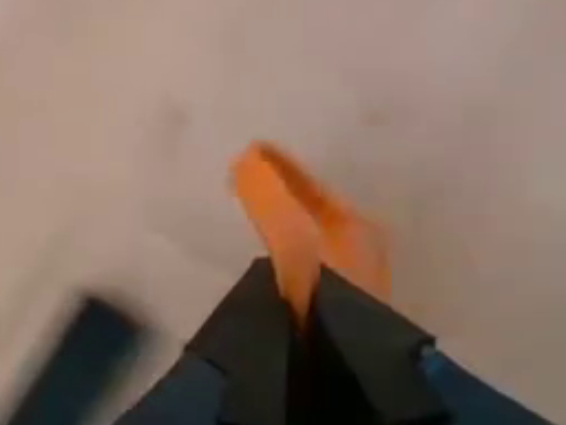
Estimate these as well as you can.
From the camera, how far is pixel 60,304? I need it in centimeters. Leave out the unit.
19
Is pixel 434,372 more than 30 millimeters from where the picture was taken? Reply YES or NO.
YES.
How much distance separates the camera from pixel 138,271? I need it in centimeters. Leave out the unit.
18
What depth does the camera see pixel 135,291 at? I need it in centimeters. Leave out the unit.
18
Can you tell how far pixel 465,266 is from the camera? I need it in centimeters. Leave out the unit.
18
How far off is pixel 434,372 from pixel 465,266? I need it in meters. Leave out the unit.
0.11
